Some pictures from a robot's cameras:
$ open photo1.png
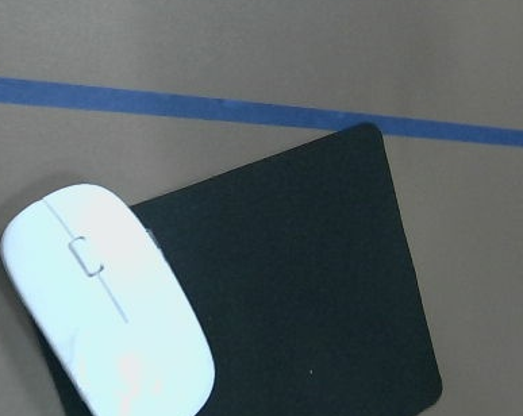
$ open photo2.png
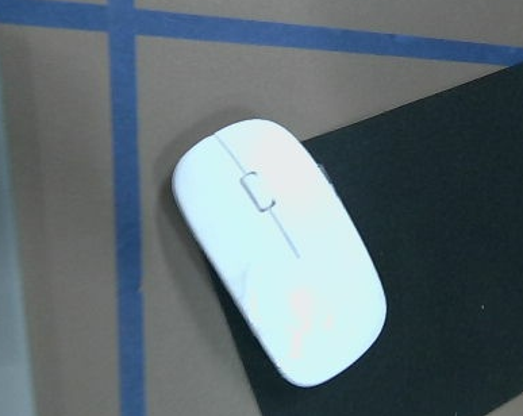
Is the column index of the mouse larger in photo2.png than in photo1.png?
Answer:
yes
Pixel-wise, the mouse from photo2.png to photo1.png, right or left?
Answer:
left
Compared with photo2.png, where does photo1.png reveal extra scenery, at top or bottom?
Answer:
top
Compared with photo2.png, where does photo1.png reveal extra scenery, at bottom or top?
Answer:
top
